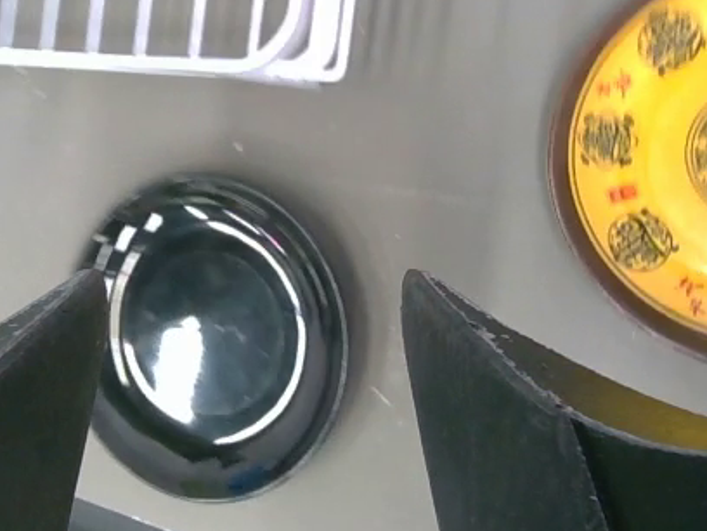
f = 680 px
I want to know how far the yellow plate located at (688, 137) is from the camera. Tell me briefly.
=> It's 25.3 centimeters away.
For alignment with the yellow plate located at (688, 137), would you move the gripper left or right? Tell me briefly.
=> Pretty sure it's right.
